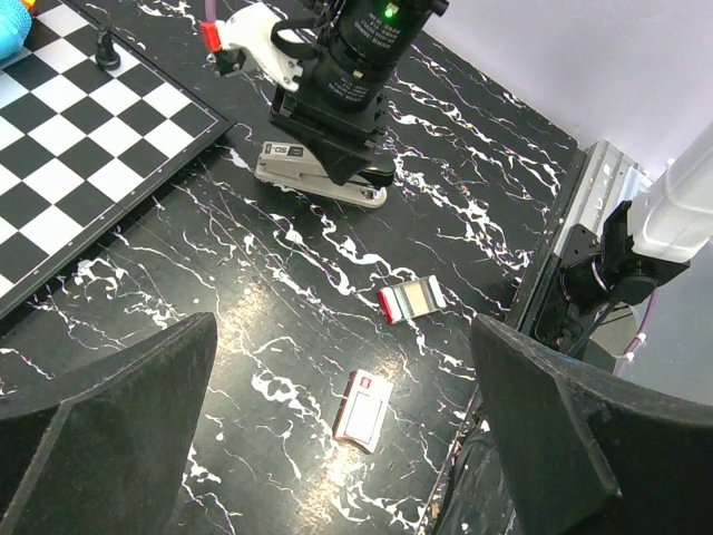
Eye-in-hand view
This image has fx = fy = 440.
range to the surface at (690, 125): 618 millimeters
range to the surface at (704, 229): 386 millimeters
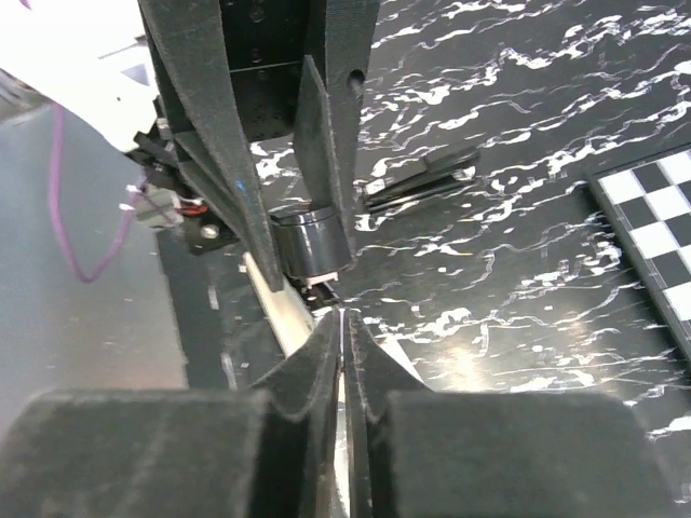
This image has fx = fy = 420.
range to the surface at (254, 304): 527 millimeters
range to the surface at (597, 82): 565 millimeters
